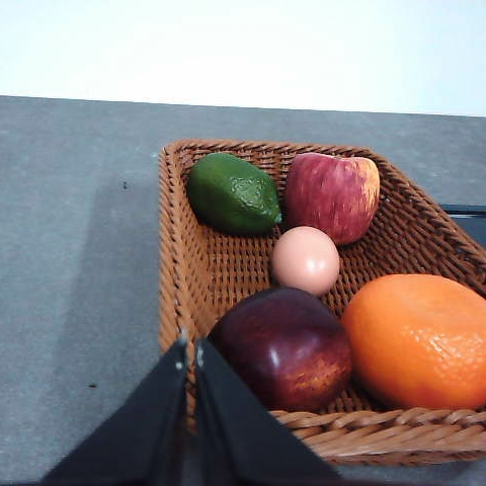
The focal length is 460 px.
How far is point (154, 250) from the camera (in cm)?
37.0
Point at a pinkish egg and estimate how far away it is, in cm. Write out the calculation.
Position in the image: (304, 259)
Opposite edges: (272, 249), (339, 269)
Size in the image = sqrt((339 - 272)**2 + (269 - 249)**2) = 70 px
Real size ~ 4.5 cm
Distance from the camera = focal length * real size / size in the image = 460 * 4.5 / 70 = 29.6 cm
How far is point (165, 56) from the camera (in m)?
0.663
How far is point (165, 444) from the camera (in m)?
0.079
